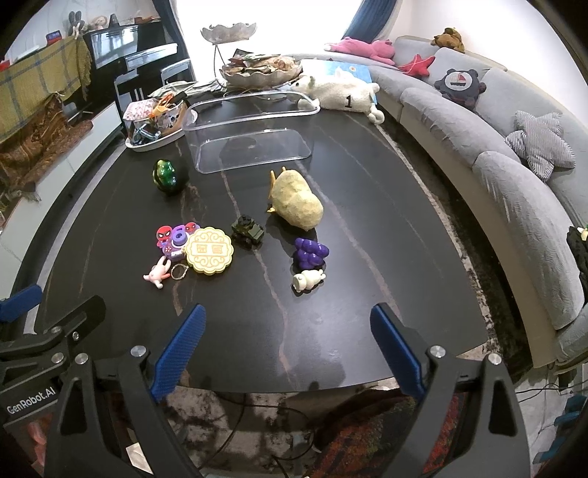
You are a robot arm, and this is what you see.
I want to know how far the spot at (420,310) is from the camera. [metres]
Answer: Approx. 0.22 metres.
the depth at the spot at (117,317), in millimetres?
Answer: Approx. 207 millimetres.
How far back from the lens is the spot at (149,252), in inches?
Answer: Approx. 11 inches.
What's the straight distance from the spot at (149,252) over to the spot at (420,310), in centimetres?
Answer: Approx. 35 centimetres.
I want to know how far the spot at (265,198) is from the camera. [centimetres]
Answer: Approx. 33 centimetres.
